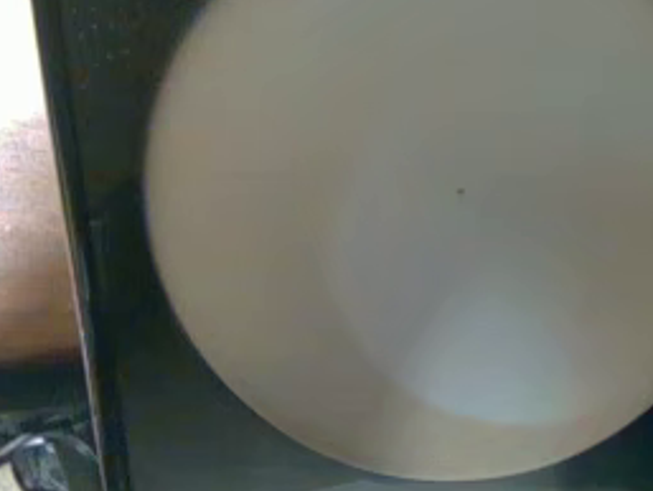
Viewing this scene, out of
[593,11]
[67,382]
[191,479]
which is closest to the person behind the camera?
[593,11]

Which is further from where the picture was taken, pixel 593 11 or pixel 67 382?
pixel 67 382

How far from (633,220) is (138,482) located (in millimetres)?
58

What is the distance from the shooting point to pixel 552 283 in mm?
77

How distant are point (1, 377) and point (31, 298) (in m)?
0.093

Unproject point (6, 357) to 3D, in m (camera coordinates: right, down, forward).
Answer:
(-0.181, 0.065, 0.505)

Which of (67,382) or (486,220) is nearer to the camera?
(486,220)

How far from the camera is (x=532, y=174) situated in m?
0.074

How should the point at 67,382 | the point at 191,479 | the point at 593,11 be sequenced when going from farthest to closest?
the point at 67,382 → the point at 191,479 → the point at 593,11

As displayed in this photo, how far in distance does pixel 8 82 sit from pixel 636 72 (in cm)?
25.3

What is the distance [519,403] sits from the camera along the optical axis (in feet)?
0.265

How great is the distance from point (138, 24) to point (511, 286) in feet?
0.134

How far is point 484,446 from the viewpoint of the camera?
0.083 m

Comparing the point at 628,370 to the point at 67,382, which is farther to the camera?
the point at 67,382

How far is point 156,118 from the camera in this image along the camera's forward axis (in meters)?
0.077

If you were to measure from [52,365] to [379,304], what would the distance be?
19.52 inches

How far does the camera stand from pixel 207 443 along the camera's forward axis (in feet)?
0.287

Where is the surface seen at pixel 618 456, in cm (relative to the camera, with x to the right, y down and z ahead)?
(3.0, 2.2, 8.2)

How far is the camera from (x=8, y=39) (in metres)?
0.266

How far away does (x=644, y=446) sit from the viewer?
81mm

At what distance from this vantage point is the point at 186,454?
88 mm

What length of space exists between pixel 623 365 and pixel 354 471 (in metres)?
0.030

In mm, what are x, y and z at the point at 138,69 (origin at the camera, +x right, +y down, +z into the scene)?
(-16, -15, 76)
